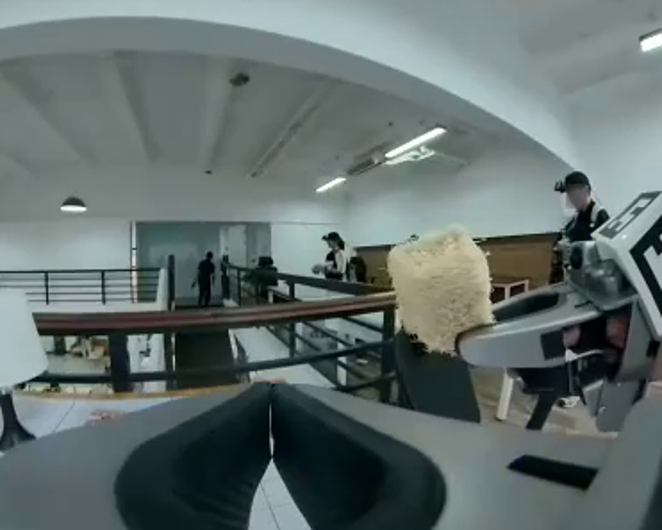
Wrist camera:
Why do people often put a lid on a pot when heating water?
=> A lid keeps the heat in, so the water boils sooner.
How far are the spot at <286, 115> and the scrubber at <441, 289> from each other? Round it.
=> 4.7 meters
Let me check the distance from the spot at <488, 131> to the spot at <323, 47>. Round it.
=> 1.7 meters
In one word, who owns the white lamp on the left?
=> Unknown
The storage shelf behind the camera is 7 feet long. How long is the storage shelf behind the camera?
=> 7 feet
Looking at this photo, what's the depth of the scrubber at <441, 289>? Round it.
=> 0.2 meters
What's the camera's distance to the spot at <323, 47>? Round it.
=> 1.1 meters
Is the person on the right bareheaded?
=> No, they're wearing a cap.
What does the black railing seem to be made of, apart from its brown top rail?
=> Painted metal
